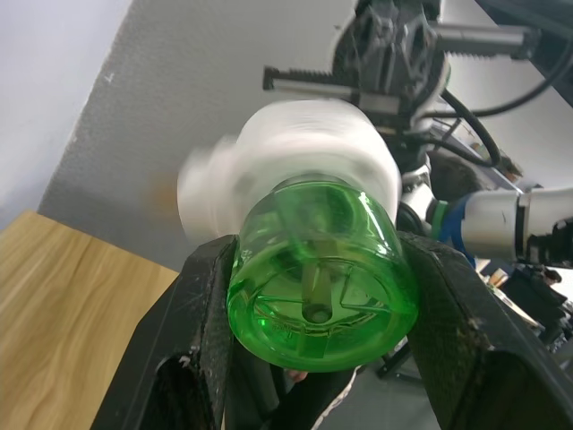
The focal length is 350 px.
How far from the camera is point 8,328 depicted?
314mm

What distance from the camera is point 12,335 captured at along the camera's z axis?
310 millimetres

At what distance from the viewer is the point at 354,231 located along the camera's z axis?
7.7cm

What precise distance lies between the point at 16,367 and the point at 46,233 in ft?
0.657

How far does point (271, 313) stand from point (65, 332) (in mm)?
346

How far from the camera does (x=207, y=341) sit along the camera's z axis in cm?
6.2

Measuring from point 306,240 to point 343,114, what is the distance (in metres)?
0.052

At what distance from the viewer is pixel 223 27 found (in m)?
0.580

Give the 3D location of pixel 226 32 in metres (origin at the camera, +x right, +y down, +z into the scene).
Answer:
(-0.102, -0.305, 0.585)

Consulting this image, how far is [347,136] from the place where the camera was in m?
0.100

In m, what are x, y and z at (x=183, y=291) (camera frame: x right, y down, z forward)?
(-0.020, 0.015, 0.069)

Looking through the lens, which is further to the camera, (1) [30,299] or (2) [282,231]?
(1) [30,299]

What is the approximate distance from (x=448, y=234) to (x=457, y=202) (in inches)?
1.36

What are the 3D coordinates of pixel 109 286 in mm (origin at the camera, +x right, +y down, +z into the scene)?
(-215, 86, 423)

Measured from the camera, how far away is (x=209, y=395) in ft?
0.208

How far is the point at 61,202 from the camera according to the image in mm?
655

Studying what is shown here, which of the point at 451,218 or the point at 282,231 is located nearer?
the point at 282,231

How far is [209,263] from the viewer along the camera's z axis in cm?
7.8

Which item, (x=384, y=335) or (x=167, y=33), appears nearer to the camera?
(x=384, y=335)

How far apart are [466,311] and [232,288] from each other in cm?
4.6

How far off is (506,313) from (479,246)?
0.851 ft

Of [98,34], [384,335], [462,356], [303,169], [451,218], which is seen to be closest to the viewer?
[462,356]

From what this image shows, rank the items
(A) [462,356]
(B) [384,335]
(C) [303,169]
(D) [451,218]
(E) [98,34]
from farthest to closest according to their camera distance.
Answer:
(E) [98,34]
(D) [451,218]
(C) [303,169]
(B) [384,335]
(A) [462,356]
